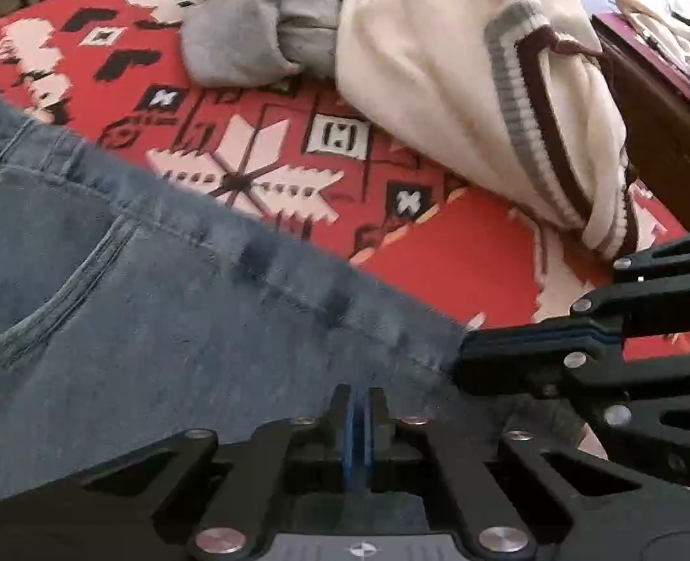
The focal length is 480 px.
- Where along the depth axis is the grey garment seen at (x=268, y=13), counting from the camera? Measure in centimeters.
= 23.1
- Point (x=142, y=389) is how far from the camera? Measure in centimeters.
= 15.1
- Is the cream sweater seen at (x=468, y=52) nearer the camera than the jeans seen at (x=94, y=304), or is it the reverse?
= jeans
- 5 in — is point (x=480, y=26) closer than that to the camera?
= no
